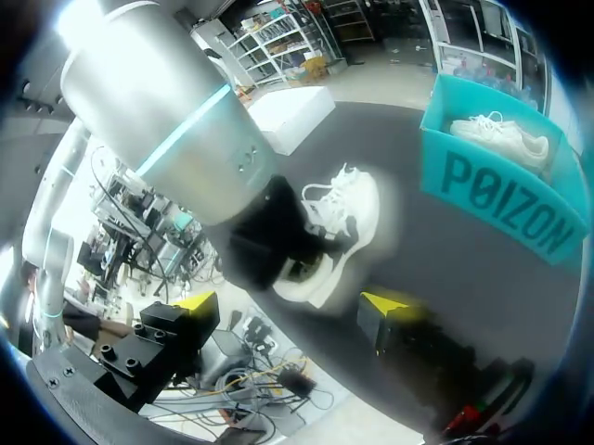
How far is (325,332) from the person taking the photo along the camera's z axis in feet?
1.011

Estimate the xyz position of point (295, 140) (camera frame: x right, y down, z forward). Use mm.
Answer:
(16, -270, 585)

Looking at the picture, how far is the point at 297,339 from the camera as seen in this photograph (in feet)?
1.062

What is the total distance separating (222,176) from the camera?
0.391 ft

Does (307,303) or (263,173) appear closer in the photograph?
(263,173)

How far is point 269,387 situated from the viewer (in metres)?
0.791

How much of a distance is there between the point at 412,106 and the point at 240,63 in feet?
14.043

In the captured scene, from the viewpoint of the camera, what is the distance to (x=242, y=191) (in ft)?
0.438

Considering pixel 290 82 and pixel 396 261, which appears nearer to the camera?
pixel 396 261

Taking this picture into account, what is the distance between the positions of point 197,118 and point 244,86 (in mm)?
5364

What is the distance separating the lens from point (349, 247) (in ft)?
1.068

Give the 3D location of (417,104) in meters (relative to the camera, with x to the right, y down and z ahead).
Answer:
(1.342, -1.279, 1.454)

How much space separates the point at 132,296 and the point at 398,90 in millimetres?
4888

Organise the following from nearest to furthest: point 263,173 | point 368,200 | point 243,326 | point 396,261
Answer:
1. point 263,173
2. point 396,261
3. point 368,200
4. point 243,326

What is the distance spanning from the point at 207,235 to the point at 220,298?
3.437 feet

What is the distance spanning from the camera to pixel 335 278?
0.323 m

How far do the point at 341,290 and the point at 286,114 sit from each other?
0.533m

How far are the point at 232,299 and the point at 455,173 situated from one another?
151.0cm

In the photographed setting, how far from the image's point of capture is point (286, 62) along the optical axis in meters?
3.178

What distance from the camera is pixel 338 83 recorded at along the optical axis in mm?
2328

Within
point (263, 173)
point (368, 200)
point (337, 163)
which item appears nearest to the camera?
point (263, 173)

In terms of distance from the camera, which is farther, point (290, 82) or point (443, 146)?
point (290, 82)

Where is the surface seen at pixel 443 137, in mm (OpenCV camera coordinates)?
(228, -131, 204)
